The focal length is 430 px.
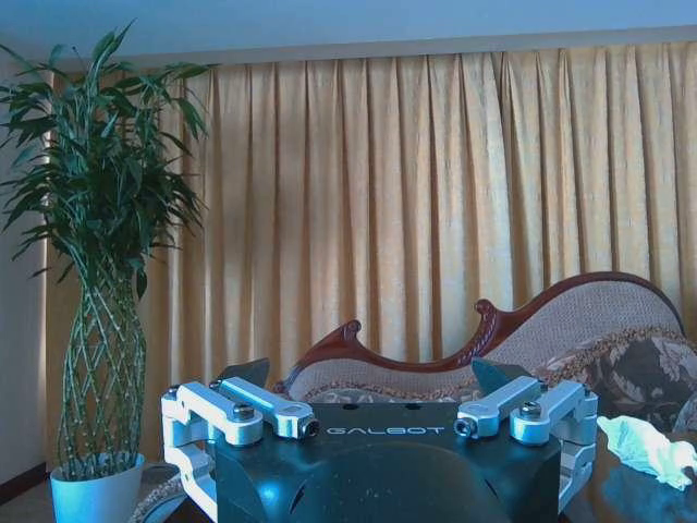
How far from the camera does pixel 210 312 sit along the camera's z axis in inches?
94.95

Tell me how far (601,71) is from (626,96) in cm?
19.7

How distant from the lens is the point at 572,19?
6.598 feet

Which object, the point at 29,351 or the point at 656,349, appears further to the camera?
the point at 29,351

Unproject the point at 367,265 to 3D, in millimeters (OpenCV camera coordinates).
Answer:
(99, -9, 2388)

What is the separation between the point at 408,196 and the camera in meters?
2.391

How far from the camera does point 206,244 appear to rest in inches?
96.31

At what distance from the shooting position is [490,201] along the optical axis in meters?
2.326

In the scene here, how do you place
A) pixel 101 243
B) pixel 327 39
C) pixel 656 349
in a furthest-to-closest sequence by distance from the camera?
pixel 327 39 → pixel 101 243 → pixel 656 349

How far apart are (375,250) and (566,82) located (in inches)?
56.72

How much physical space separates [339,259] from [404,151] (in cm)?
70.8

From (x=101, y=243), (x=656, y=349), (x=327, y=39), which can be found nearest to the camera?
(x=656, y=349)

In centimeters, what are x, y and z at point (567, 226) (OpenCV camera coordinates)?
(120.4, -22.6, 235.4)

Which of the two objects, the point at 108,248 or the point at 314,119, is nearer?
the point at 108,248

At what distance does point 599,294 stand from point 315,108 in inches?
68.50

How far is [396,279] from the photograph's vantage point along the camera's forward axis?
7.744ft

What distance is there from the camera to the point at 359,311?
2.380 m

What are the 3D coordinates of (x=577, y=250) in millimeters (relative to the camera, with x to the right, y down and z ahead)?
(1252, -93, 2343)

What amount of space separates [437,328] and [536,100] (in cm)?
139.3

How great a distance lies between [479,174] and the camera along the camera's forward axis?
2356 mm

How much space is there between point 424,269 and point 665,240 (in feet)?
4.331

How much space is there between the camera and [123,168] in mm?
1701
